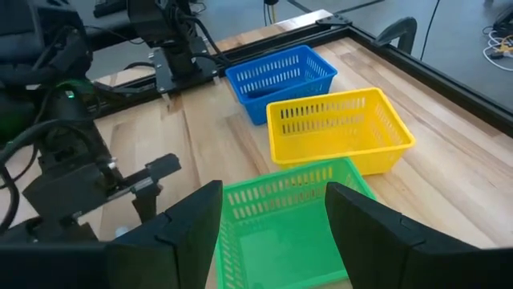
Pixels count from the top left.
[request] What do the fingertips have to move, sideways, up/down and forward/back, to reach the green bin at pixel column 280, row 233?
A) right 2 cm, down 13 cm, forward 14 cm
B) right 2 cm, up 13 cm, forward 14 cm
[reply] A)
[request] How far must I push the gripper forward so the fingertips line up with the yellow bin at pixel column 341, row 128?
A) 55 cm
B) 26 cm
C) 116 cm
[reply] B)
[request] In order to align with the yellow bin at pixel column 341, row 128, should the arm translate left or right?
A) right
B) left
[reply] A)
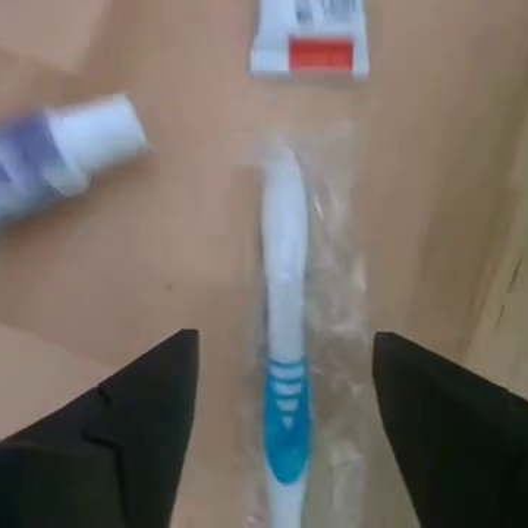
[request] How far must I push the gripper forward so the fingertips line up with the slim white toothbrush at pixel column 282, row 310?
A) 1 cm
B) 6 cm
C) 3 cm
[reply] C)
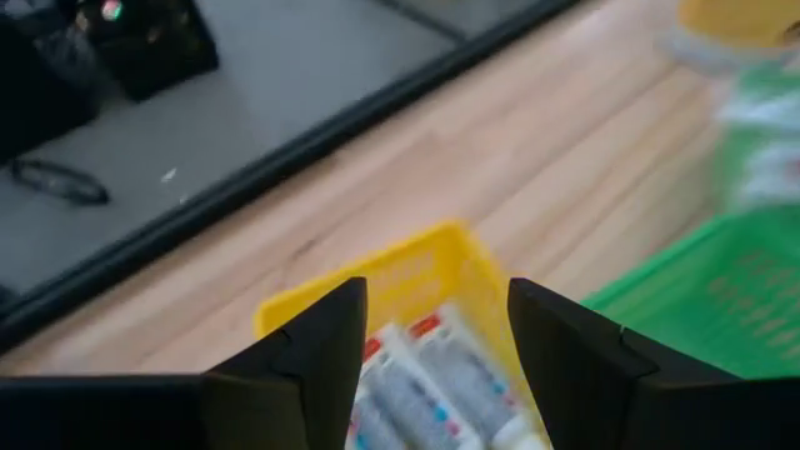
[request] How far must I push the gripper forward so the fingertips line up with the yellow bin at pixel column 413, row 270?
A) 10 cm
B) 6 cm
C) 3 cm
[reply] A)
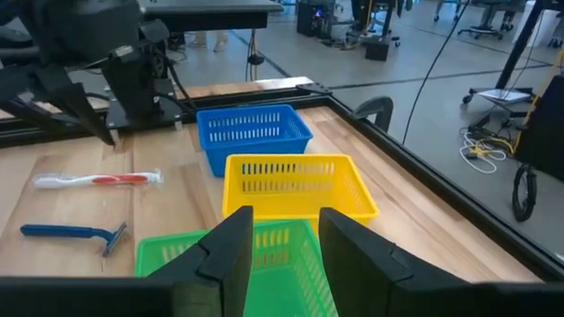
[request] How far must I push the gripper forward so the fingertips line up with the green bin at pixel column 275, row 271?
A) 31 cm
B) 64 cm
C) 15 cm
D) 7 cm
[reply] C)
